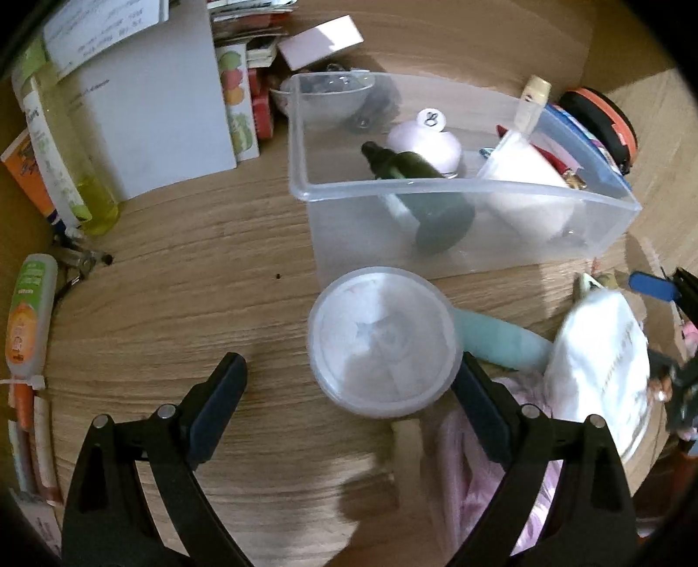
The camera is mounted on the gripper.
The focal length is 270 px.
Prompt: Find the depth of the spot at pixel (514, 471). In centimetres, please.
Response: 4.3 cm

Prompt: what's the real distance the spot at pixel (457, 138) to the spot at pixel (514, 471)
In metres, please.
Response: 0.281 m

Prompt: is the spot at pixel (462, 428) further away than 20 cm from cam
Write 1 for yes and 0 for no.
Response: 0

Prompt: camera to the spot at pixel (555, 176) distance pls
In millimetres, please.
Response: 129 mm

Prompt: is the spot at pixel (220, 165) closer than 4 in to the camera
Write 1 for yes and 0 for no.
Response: 0

